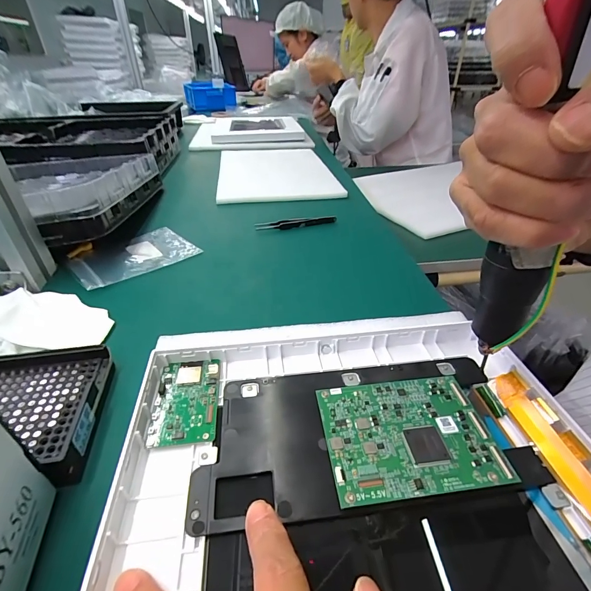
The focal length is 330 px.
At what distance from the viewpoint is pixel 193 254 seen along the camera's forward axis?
0.402 metres

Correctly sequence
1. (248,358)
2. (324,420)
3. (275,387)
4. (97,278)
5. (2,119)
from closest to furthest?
(324,420)
(275,387)
(248,358)
(97,278)
(2,119)

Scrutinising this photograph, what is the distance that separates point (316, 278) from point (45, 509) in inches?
14.64

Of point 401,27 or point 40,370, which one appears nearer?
point 40,370

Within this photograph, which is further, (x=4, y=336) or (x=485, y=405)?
(x=4, y=336)

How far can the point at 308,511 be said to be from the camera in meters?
0.165

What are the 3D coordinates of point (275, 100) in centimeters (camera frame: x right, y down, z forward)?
(-10.1, -98.0, 167.9)

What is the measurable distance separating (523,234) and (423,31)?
96.2 centimetres

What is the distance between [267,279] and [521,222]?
33.9 centimetres

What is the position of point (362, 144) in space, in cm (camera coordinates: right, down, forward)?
(17.3, -38.7, 85.7)

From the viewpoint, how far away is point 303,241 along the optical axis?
0.469 metres

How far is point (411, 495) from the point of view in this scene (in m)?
0.166

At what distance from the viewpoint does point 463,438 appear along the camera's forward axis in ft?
0.624

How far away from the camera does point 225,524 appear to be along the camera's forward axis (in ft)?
0.524

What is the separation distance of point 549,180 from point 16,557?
0.904 feet

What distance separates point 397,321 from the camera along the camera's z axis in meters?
0.295

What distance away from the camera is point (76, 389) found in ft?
0.740

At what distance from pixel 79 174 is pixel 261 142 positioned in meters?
0.472

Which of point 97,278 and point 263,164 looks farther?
point 263,164

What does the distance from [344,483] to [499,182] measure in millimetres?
161

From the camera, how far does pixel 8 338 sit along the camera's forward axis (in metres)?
0.268

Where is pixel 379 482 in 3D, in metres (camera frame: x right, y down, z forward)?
(0.043, 0.096, 0.171)

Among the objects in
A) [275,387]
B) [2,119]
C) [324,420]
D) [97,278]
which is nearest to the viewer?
[324,420]
